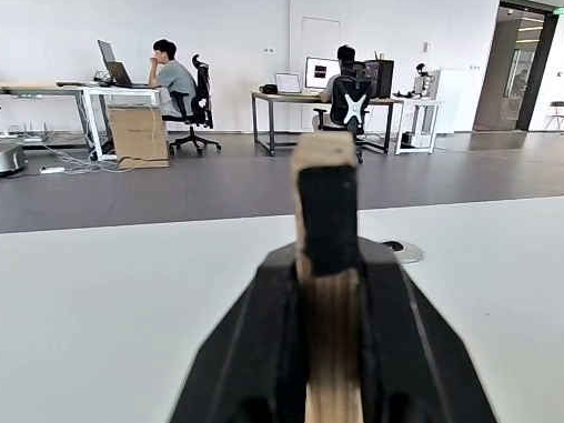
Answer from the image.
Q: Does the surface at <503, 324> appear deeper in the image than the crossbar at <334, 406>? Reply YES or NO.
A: YES
